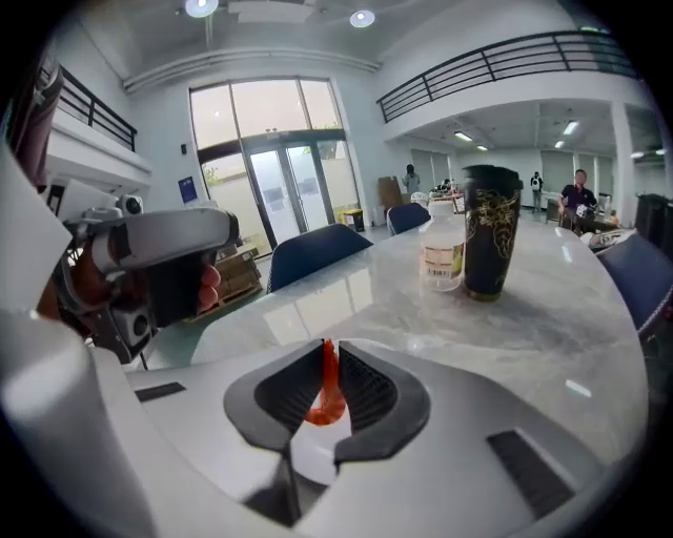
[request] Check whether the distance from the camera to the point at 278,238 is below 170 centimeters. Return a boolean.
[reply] false
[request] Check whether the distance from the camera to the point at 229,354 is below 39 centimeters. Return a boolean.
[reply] true
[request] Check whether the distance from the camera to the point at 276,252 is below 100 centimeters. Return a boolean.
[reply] true
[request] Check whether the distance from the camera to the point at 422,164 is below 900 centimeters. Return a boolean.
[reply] true
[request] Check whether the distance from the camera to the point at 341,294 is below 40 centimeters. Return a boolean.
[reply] true
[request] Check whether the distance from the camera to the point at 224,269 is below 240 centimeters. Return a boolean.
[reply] true
